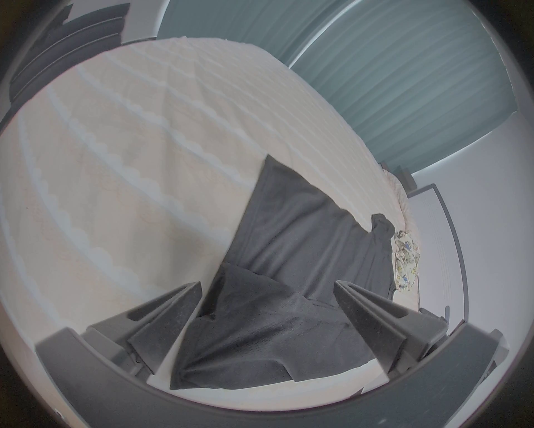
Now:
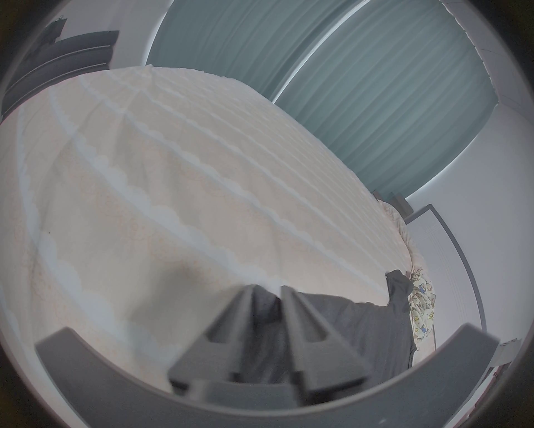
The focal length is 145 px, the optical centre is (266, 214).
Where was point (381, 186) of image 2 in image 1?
[389, 158]
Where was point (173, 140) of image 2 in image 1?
[230, 97]
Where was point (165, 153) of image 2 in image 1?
[229, 104]
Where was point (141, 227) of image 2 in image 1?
[229, 134]
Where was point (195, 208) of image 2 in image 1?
[251, 131]
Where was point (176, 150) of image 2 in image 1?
[234, 103]
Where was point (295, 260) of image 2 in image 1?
[300, 168]
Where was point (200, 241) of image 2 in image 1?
[255, 144]
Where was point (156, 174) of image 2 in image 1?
[229, 113]
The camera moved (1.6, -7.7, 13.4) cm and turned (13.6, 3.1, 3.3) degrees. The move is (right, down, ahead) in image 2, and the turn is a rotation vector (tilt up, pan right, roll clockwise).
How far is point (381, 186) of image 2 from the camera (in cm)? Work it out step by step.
In image 1: (389, 158)
Lens distortion: too large to triangulate
Depth by eye ≈ 136.5 cm
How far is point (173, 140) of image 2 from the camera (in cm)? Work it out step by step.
In image 1: (230, 97)
Lens distortion: too large to triangulate
Depth by eye ≈ 14.6 cm
